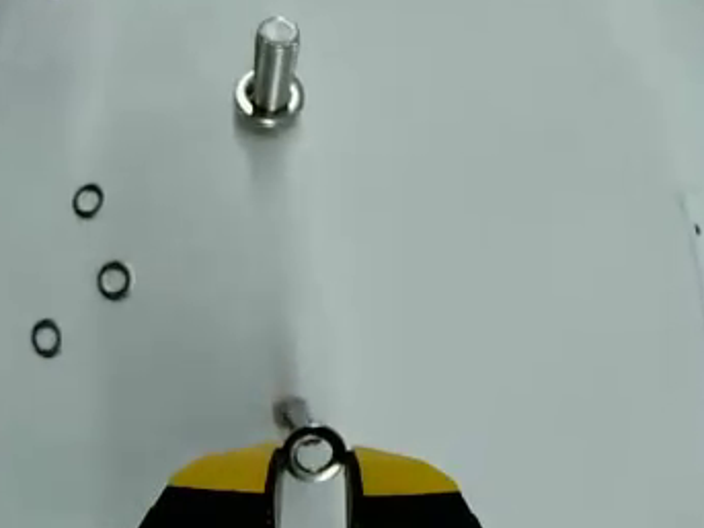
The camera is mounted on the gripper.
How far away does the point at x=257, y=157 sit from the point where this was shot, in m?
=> The camera sees the point at x=257, y=157 at a depth of 0.217 m.
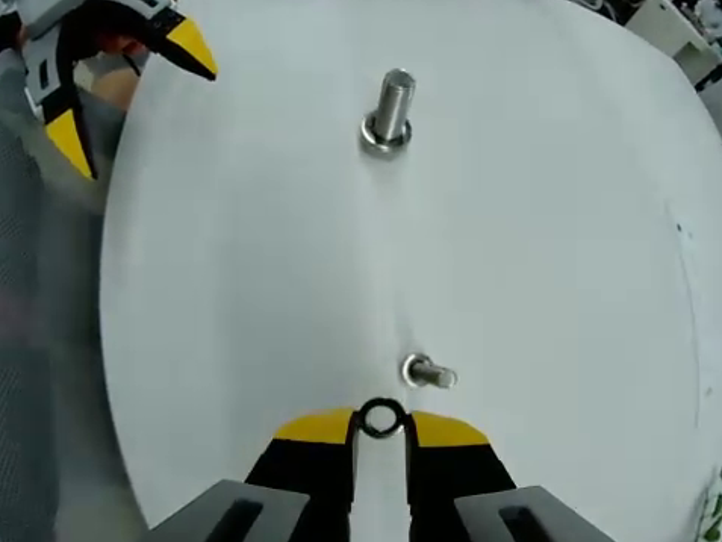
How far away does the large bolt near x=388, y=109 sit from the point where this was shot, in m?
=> The camera sees the large bolt near x=388, y=109 at a depth of 0.176 m.
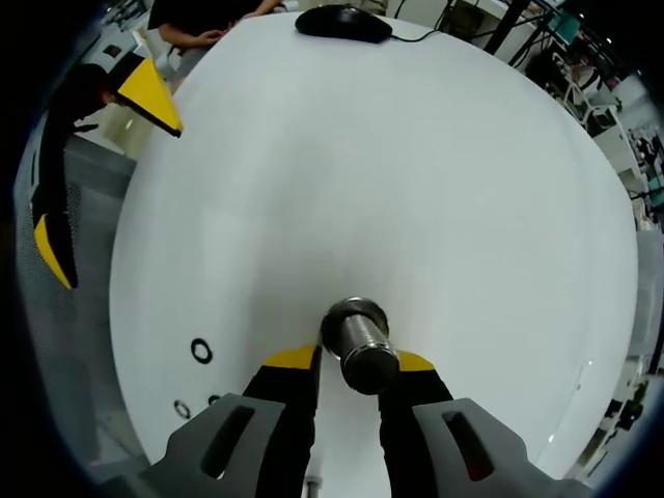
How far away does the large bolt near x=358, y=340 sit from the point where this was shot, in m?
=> The camera sees the large bolt near x=358, y=340 at a depth of 0.070 m.
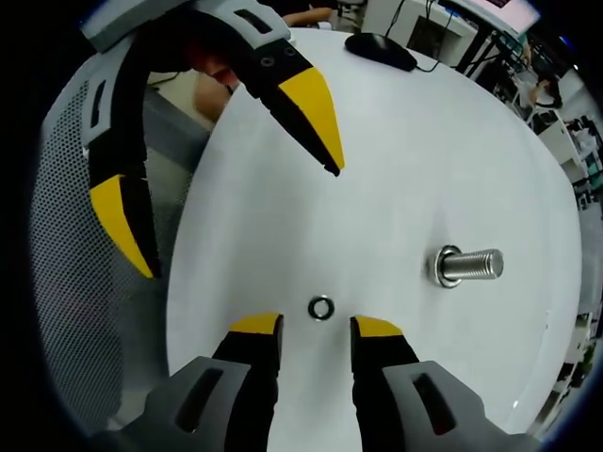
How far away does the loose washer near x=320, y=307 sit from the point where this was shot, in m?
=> The camera sees the loose washer near x=320, y=307 at a depth of 0.138 m.
